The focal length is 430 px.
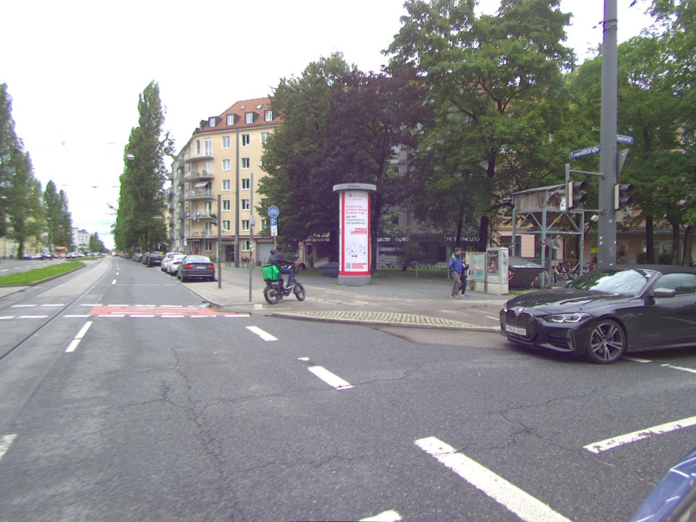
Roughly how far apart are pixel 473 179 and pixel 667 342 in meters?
16.6

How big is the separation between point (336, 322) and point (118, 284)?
526 inches

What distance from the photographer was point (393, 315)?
10.1 meters

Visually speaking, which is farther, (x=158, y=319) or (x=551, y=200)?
(x=551, y=200)

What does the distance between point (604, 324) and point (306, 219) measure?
21004mm

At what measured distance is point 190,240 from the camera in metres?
60.4

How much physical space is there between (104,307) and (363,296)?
7653 mm

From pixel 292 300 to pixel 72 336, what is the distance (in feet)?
23.4

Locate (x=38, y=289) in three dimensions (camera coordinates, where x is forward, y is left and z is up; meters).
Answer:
(16.11, 11.76, -1.04)

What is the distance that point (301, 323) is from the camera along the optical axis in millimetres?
9281

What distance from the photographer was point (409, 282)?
19673 millimetres

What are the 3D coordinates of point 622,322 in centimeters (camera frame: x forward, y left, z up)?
(642, -400, -86)

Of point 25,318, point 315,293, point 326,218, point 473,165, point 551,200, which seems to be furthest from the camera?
point 326,218

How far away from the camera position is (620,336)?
6477 millimetres

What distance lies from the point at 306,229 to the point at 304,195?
2068mm

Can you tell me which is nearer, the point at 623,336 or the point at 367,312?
the point at 623,336

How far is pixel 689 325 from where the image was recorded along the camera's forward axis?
6.75 meters

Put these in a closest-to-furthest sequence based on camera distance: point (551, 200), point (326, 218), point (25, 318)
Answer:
1. point (25, 318)
2. point (551, 200)
3. point (326, 218)

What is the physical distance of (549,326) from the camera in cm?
662

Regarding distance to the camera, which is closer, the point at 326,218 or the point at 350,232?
the point at 350,232

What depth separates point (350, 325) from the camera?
910 cm

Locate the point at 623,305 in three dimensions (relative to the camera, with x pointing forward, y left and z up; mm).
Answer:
(6516, -4073, -632)

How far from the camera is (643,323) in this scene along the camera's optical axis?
6464 mm
